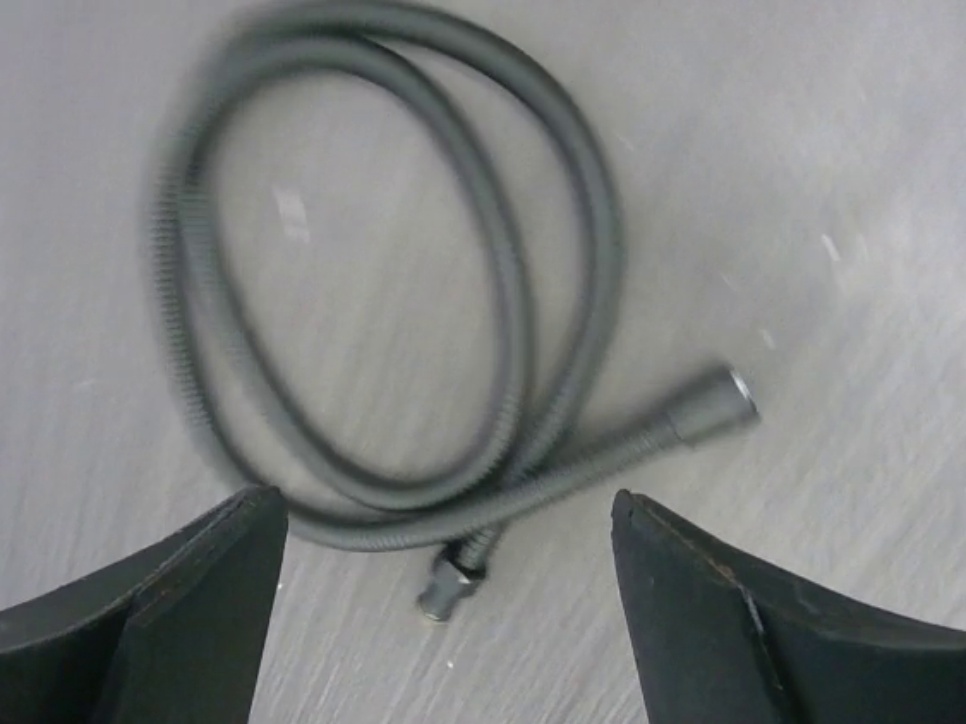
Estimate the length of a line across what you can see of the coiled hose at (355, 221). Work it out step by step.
Real span ~ 22.9 cm
Opposite edges: (234, 36), (542, 506)
Span in the image = sqrt((542 - 234)**2 + (506 - 36)**2) = 562 px
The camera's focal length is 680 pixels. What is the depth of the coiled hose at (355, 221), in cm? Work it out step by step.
Distance from the camera = focal length * real span / span in the image = 680 * 22.9 / 562 = 27.7 cm
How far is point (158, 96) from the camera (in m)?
0.313
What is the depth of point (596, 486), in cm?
26.9
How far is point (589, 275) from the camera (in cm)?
24.1
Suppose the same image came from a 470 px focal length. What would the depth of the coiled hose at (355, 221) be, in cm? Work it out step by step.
Distance from the camera = focal length * real span / span in the image = 470 * 22.9 / 562 = 19.2 cm
